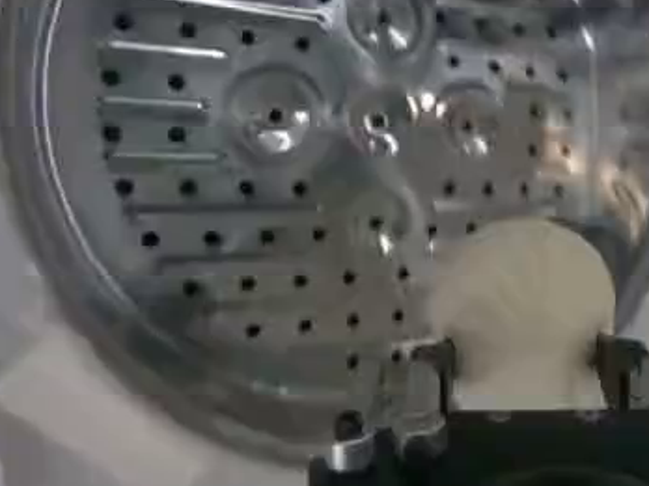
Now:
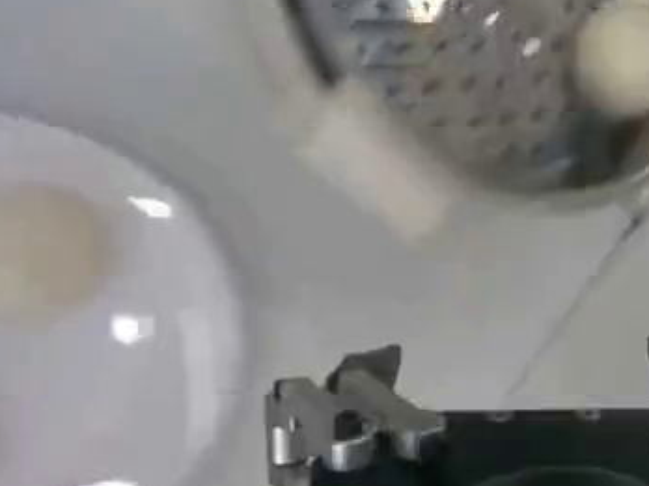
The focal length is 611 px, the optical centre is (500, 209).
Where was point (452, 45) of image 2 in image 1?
[284, 233]
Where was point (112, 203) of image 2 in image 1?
out of view
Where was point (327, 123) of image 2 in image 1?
[34, 354]
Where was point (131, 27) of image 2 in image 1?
out of view
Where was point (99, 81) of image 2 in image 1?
out of view
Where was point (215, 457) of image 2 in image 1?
out of view
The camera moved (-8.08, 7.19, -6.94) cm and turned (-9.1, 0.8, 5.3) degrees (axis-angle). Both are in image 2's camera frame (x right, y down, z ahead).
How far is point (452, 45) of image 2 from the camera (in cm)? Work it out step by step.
Match in image 1: (284, 233)
Lens distortion: small
Corrected for the turn = (284, 233) rotated by (9.1, -0.8, -5.3) degrees = (272, 156)
Shift in x = 272 - 452 = -180 px
Pixels from centre = 272 - 500 = -228 px
Depth = (focal length * move right - pixels from centre * move ahead) / shift = (611 * (-8.08) - (-228) * (-6.94)) / (-180) = (-4936.88 - 1582.32) / (-180) = -6519.2 / (-180) = 36.2 cm
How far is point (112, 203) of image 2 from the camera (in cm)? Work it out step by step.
Match in image 1: out of view, so can't triangulate
Estimated depth ≈ 39.3 cm
